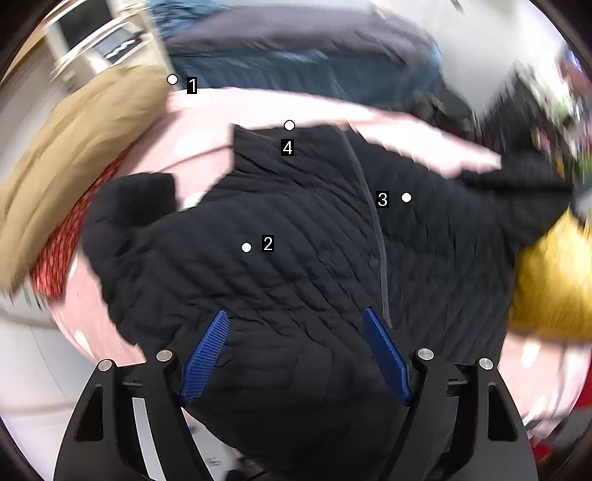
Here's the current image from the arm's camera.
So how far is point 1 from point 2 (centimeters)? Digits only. 41.3
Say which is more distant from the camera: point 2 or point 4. point 4
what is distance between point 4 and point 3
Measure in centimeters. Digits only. 26.5
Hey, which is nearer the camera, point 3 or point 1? point 3
